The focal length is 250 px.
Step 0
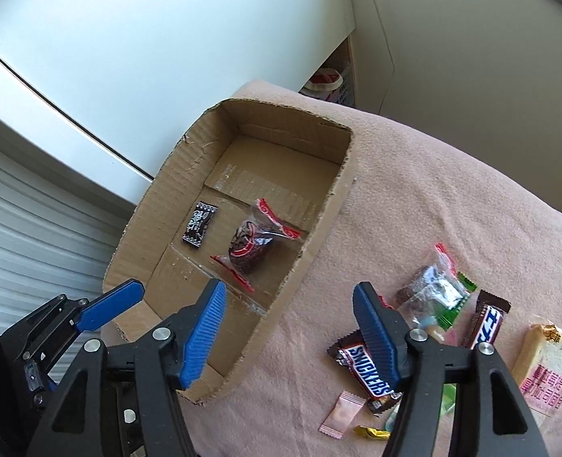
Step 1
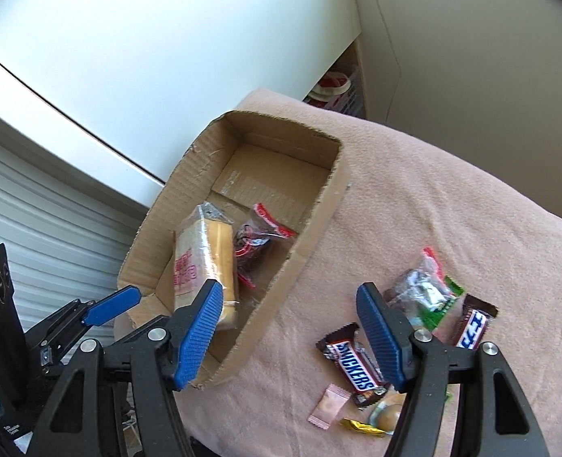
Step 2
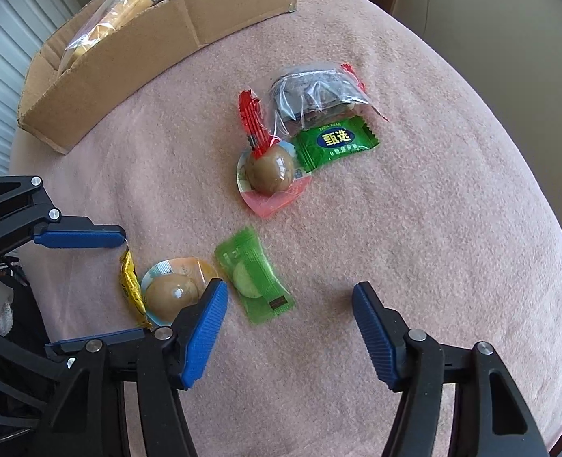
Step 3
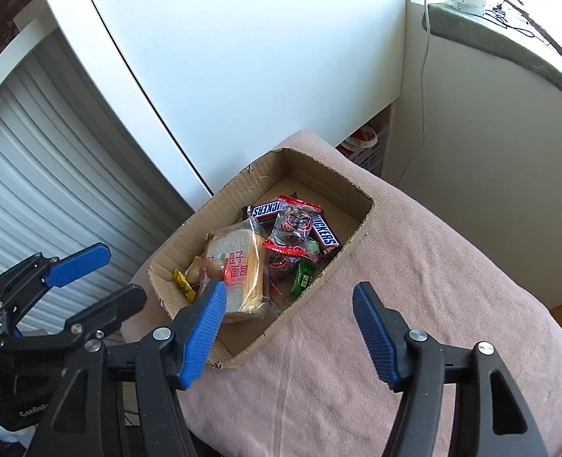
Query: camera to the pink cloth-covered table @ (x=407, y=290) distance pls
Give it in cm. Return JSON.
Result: {"value_cm": 27.0}
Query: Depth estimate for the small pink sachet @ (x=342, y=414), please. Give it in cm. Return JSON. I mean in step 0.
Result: {"value_cm": 16.6}
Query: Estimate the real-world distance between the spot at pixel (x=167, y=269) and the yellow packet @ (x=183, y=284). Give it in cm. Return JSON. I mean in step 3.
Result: {"value_cm": 3.1}
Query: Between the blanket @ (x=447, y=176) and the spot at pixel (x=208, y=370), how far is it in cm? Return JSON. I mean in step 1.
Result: {"value_cm": 31.2}
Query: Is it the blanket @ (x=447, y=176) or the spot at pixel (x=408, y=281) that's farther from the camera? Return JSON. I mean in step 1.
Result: {"value": "blanket @ (x=447, y=176)"}
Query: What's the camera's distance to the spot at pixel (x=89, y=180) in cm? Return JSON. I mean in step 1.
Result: {"value_cm": 23.2}
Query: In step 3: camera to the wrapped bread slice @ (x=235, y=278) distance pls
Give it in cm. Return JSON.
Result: {"value_cm": 25.9}
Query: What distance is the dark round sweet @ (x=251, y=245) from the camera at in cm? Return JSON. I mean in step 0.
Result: {"value_cm": 20.5}
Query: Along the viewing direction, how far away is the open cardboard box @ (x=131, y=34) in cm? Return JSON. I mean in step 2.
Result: {"value_cm": 10.2}
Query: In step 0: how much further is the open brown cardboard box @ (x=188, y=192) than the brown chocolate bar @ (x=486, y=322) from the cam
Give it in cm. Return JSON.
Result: {"value_cm": 12.7}
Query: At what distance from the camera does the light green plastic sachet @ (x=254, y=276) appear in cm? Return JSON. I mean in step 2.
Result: {"value_cm": 12.1}
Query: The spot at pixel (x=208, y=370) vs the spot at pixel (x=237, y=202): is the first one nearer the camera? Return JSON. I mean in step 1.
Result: {"value": true}
